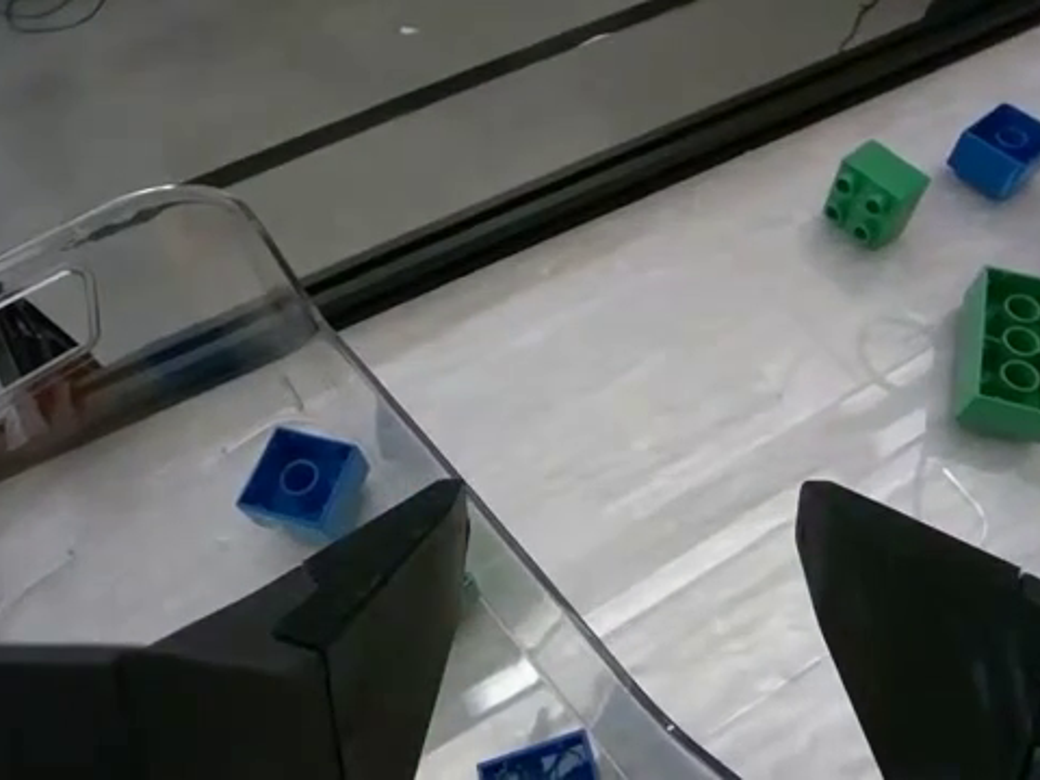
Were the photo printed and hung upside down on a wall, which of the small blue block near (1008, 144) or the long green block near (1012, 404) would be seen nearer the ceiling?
the long green block

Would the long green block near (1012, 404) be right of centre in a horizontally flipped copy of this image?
no

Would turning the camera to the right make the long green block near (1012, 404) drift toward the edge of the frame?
no

